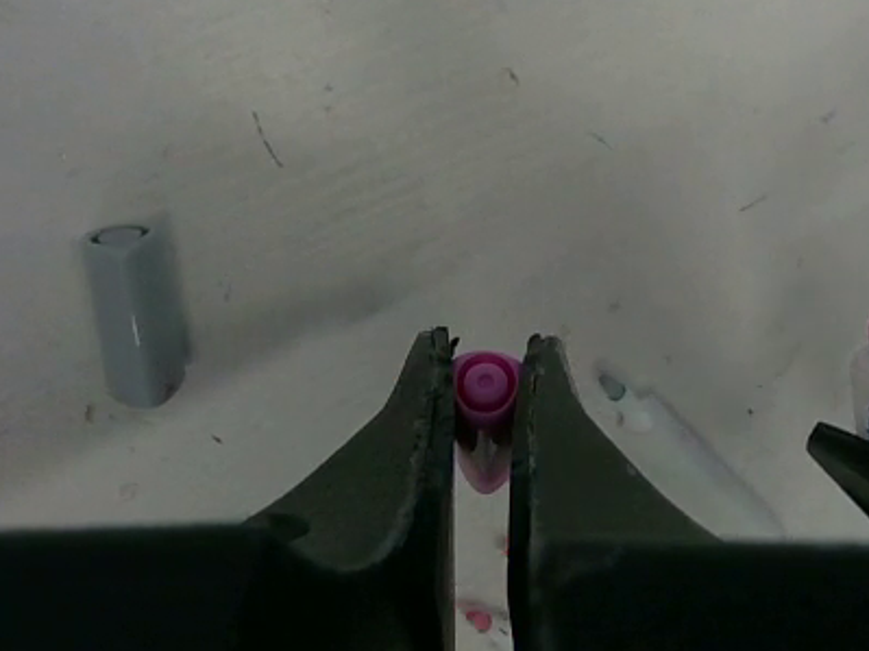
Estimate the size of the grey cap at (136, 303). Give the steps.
True size ≈ 3.2 cm
Endpoints: (122, 227), (155, 405)
Size in pixels = √((155 − 122)² + (405 − 227)²) = 181 px
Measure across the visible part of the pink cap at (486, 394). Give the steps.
True size ≈ 1.2 cm
Endpoints: (486, 351), (486, 427)
Size in pixels = 427 − 351 = 76 px
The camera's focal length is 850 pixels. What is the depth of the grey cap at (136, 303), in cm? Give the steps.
Depth = focal length × true size ÷ size in pixels = 850 × 3.2 ÷ 181 = 15.0 cm
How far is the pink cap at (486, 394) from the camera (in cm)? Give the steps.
Depth = focal length × true size ÷ size in pixels = 850 × 1.2 ÷ 76 = 13.4 cm
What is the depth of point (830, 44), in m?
0.22
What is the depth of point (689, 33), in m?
0.20
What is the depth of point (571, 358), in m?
0.21
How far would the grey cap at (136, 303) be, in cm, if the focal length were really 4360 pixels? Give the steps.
Depth = focal length × true size ÷ size in pixels = 4360 × 3.2 ÷ 181 = 77.1 cm
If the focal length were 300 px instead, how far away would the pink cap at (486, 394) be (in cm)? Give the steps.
Depth = focal length × true size ÷ size in pixels = 300 × 1.2 ÷ 76 = 4.7 cm
